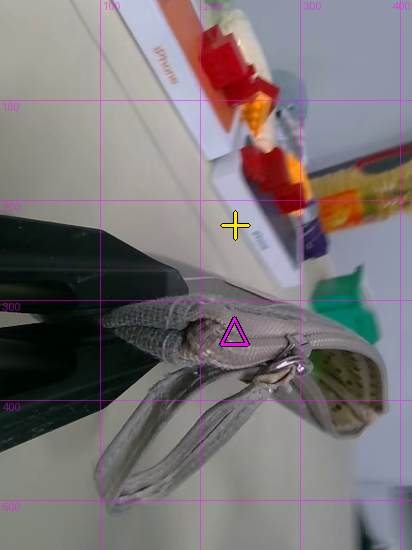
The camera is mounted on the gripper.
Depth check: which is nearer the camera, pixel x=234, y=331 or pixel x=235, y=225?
Pixel x=234, y=331 is nearer.

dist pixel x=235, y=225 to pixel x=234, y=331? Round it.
Around 0.31 m, point to point.

